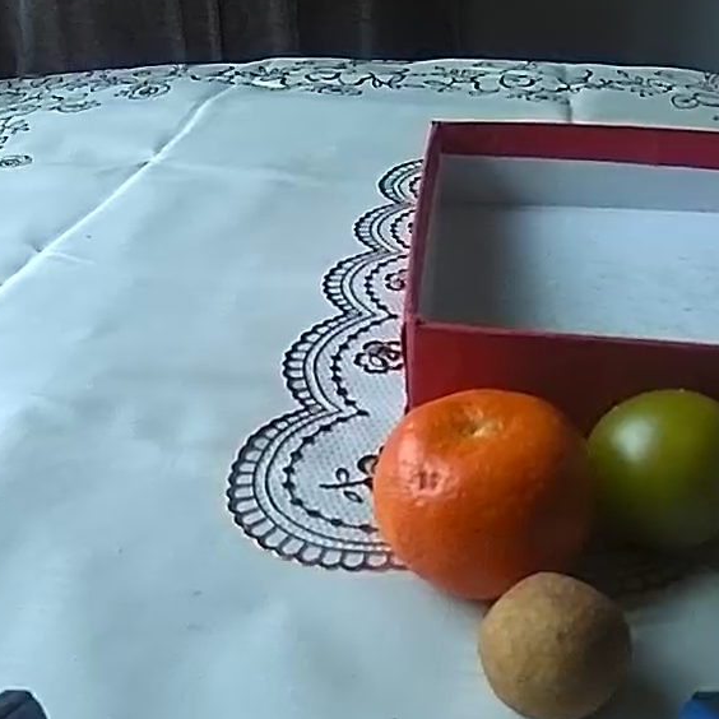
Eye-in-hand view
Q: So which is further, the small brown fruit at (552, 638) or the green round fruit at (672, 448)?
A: green round fruit
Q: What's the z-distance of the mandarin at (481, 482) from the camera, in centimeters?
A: 17.6
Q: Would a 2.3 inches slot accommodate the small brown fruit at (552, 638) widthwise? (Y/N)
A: Y
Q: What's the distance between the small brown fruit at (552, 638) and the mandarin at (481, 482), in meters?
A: 0.035
